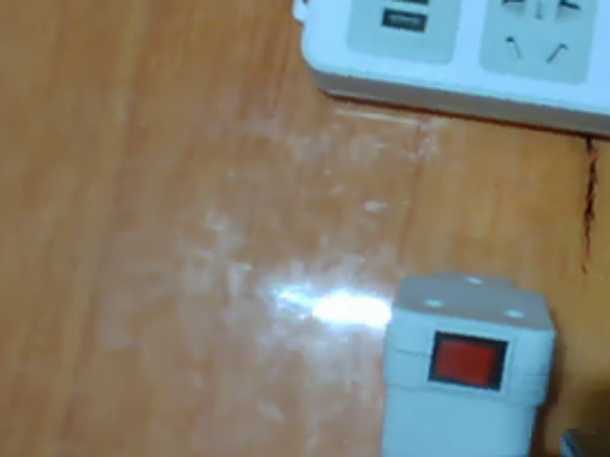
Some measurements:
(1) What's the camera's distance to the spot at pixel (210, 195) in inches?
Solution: 13.4 in
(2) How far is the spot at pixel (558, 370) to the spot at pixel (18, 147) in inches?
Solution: 7.8 in
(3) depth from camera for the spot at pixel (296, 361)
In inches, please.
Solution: 13.0 in
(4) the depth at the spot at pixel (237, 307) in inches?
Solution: 13.2 in
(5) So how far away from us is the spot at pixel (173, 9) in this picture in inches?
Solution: 13.8 in
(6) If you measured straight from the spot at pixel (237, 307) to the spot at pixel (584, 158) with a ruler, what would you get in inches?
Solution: 5.0 in
